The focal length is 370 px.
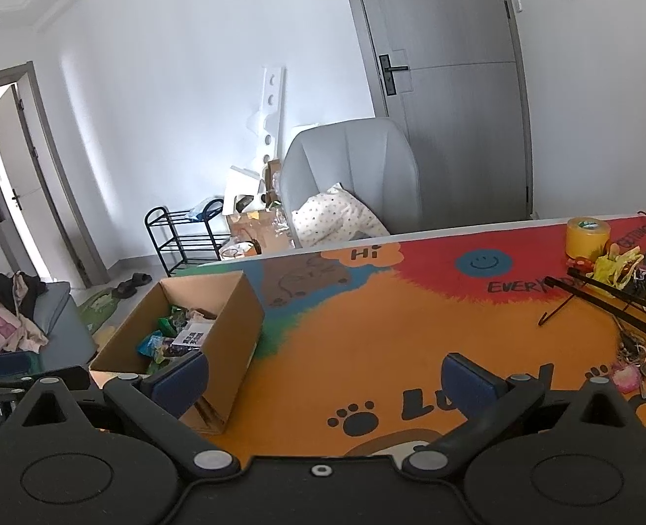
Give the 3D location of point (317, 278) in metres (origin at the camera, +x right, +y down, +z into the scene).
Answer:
(-0.009, 0.029, 0.643)

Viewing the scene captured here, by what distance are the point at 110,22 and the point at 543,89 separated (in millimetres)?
2766

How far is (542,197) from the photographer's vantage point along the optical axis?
5.785 feet

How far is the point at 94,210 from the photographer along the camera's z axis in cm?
265.4

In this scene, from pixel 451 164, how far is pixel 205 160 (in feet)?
5.108

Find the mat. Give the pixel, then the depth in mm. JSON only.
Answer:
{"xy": [361, 335], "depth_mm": 484}

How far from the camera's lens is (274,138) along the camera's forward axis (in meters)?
2.052

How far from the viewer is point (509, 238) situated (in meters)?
0.612

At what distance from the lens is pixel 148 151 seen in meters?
2.344

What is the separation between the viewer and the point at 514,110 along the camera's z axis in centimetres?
173.6

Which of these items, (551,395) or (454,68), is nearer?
(551,395)

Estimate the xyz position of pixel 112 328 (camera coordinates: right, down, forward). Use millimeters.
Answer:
(-1381, 431, 2100)

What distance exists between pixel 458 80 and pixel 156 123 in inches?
76.87

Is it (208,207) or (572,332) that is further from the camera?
(208,207)

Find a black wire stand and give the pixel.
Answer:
(621,306)

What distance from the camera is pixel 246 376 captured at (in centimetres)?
46.1

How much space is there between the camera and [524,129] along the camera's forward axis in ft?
5.814

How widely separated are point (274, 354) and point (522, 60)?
2000 mm

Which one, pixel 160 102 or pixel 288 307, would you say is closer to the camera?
pixel 288 307
